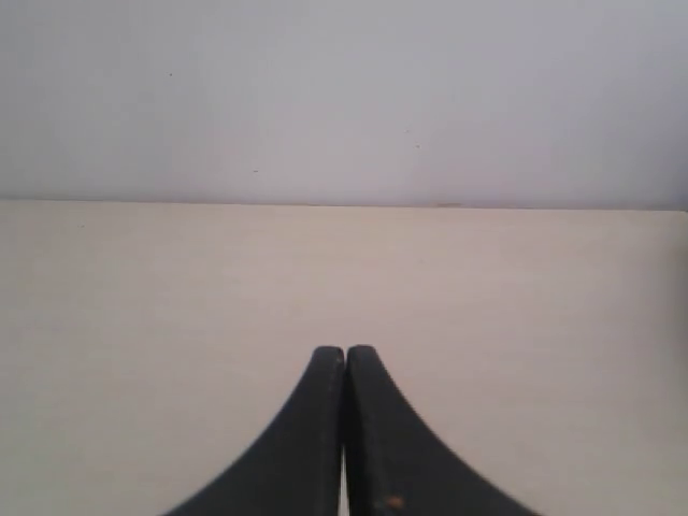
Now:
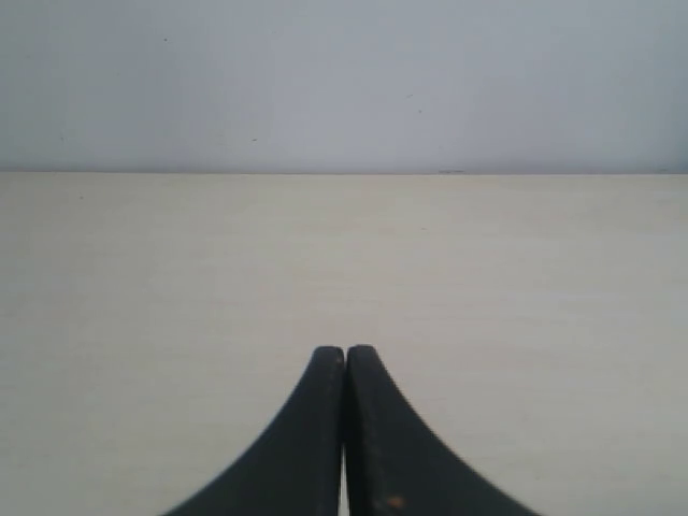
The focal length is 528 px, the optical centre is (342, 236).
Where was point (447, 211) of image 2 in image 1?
[445, 244]
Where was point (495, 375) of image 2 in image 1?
[492, 412]
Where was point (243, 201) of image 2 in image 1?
[243, 232]
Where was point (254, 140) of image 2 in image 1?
[255, 171]
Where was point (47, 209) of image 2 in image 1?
[49, 237]
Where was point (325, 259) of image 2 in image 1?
[323, 291]
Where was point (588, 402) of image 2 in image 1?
[586, 440]
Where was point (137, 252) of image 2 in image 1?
[137, 282]
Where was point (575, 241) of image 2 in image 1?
[572, 276]
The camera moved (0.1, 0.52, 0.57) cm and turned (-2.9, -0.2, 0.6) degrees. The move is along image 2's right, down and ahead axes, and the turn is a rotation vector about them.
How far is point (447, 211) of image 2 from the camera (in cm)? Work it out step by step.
Same point in image 1: (445, 244)
Lens distortion: small
Corrected for the turn = (445, 244) rotated by (2.9, 0.2, -0.6) degrees = (447, 216)
Disparity in y = 216 - 211 = 5 px, too small to triangulate
Estimated depth ≈ 59.5 cm
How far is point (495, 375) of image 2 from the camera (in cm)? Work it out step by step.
Same point in image 1: (492, 412)
Lens distortion: small
Corrected for the turn = (492, 412) rotated by (2.9, 0.2, -0.6) degrees = (493, 381)
Disparity in y = 381 - 375 = 6 px, too small to triangulate
Estimated depth ≈ 38.1 cm
